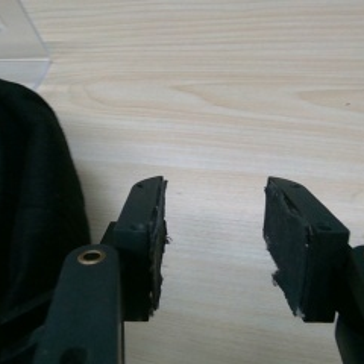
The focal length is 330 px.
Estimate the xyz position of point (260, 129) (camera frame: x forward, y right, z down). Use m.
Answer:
(0.207, 0.049, -0.033)

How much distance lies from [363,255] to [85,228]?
107 mm

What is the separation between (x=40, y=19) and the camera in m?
0.32

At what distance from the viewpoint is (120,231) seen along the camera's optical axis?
74 mm

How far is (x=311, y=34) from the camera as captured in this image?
0.25 m

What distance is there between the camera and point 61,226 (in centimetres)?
12.3

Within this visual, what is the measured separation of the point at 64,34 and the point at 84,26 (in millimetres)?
19

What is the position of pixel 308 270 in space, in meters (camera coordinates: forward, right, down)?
(0.073, 0.028, 0.020)

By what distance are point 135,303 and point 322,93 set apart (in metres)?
0.19

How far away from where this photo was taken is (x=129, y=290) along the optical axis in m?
0.08

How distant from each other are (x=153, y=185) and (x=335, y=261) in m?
0.05

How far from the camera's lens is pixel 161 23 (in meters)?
0.29

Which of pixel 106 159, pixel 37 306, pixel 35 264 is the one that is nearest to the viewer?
pixel 37 306

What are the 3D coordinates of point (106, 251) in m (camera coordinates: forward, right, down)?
(0.071, -0.016, 0.015)

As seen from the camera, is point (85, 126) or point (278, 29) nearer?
point (85, 126)

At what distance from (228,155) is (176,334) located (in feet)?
0.34

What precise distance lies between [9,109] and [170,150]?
9.2 cm

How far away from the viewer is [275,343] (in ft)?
0.46

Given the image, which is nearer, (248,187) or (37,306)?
(37,306)

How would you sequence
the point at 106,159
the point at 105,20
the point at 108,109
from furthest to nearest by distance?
the point at 105,20 > the point at 108,109 > the point at 106,159

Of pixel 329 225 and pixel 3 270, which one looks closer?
pixel 329 225

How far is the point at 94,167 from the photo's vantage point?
0.21m

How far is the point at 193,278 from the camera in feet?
0.53
